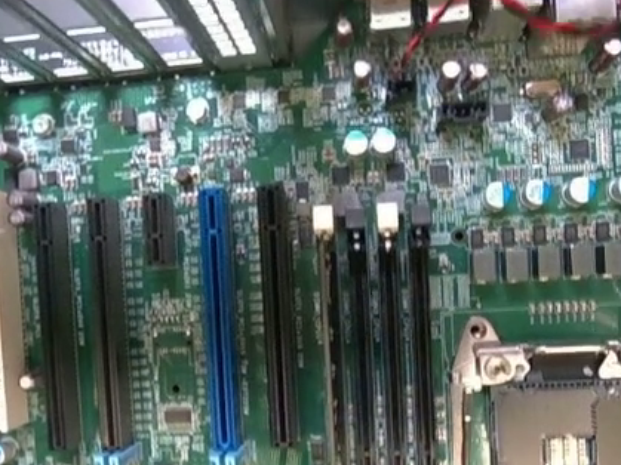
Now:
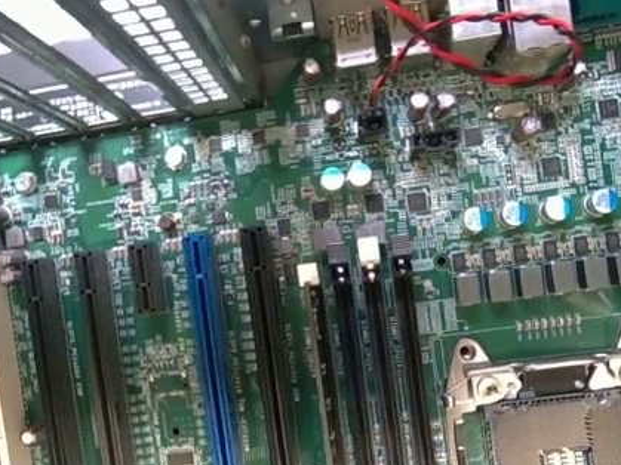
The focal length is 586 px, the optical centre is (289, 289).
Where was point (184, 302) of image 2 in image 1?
[195, 259]
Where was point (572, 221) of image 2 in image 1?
[595, 205]
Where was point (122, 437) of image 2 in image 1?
[121, 390]
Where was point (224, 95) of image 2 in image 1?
[253, 49]
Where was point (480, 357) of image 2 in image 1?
[491, 337]
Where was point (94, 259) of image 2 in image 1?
[107, 206]
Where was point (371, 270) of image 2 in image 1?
[388, 238]
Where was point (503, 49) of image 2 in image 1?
[541, 21]
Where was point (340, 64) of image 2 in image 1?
[373, 26]
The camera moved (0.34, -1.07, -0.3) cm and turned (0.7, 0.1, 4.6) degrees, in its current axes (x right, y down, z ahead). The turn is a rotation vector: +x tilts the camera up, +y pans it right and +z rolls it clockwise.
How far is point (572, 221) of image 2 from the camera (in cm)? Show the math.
Match in image 1: (595, 205)
Lens distortion: small
With the camera's turn undone = (595, 205) rotated by (-0.7, -0.1, -4.6) degrees = (586, 188)
Disparity in y = 188 - 221 = -33 px
Pixels from centre = 188 - 289 = -101 px
Depth = (focal length · move down - pixels from centre · move ahead) / disparity = (586 · (-1.07) - (-101) · (-0.3)) / (-33) = (-627.02 - 30.3) / (-33) = -657.32 / (-33) = 19.9 cm
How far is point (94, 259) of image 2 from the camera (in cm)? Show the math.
Match in image 1: (107, 206)
Lens distortion: small
With the camera's turn undone = (107, 206) rotated by (-0.7, -0.1, -4.6) degrees = (100, 228)
Disparity in y = 228 - 259 = -31 px
Pixels from centre = 228 - 289 = -61 px
Depth = (focal length · move down - pixels from centre · move ahead) / disparity = (586 · (-1.07) - (-61) · (-0.3)) / (-31) = (-627.02 - 18.3) / (-31) = -645.32 / (-31) = 20.8 cm
